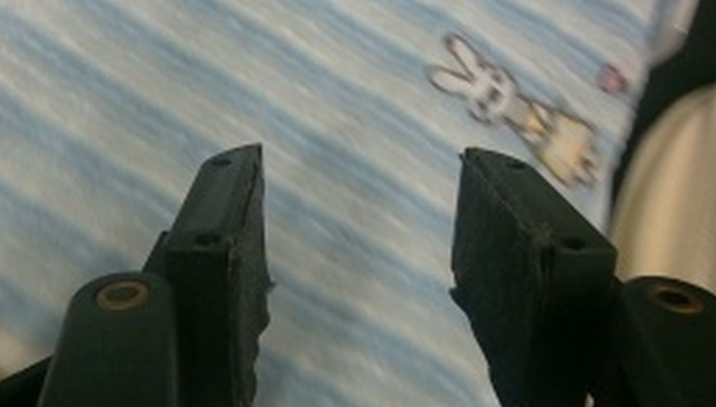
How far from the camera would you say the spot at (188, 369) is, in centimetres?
Maybe 7.7 cm.
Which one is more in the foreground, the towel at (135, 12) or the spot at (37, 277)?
The spot at (37, 277), it seems.
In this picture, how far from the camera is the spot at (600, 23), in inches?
About 8.1 in from the camera.
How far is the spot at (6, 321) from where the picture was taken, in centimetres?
About 13.7 cm.
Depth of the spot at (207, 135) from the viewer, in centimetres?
16.1 cm, roughly.
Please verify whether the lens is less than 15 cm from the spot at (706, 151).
no
